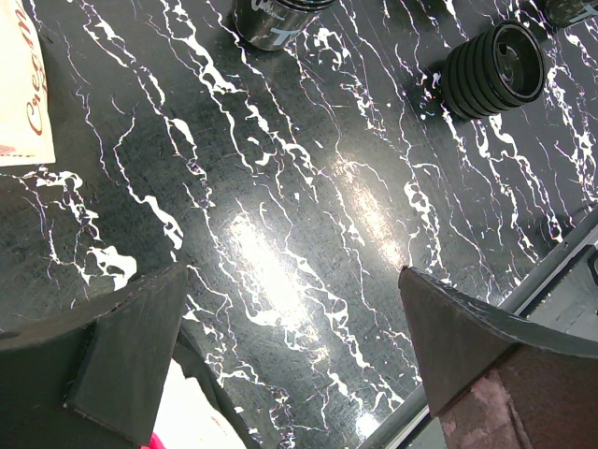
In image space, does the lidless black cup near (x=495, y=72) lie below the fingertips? No.
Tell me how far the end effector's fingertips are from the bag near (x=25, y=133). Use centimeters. Around 20.4cm to the bag near (x=25, y=133).
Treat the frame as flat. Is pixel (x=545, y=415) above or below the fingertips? In the frame, pixel (x=545, y=415) is below the fingertips.
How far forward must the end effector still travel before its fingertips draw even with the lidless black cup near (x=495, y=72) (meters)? It's 0.276m.
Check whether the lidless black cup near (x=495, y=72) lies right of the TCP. yes
